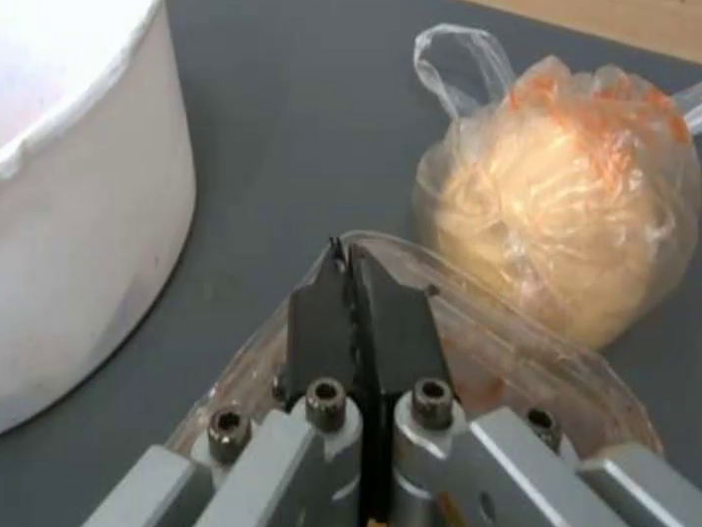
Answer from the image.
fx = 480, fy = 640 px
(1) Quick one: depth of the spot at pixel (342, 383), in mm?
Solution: It's about 98 mm away.
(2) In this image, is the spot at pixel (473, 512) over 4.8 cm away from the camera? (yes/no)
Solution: yes
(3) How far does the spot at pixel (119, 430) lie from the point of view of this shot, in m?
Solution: Around 0.187 m.
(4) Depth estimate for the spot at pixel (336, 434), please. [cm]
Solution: Around 8.8 cm.
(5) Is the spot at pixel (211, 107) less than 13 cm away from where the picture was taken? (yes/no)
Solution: no
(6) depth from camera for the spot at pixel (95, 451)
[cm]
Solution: Roughly 18.4 cm.
